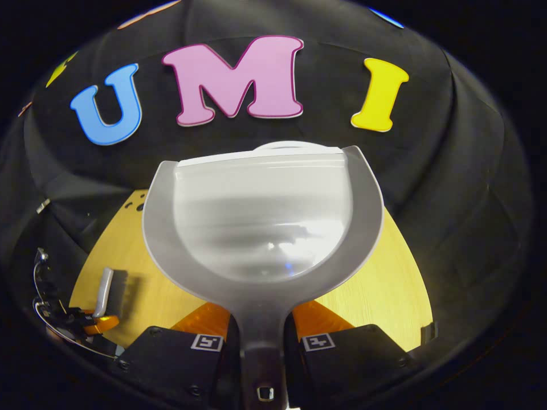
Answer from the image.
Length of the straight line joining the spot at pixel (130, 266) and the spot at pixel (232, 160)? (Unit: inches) roughly 18.7 inches
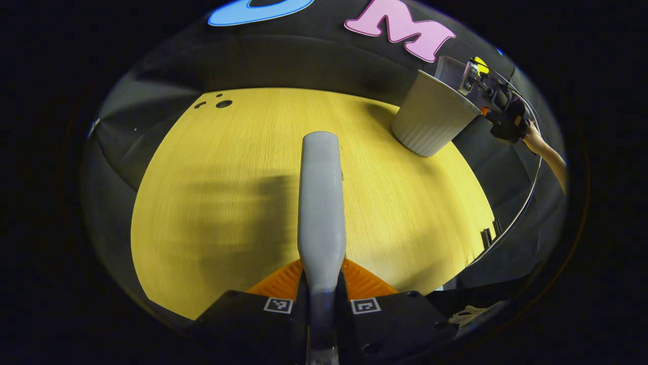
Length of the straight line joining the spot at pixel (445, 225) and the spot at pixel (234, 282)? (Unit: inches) roughly 16.9 inches
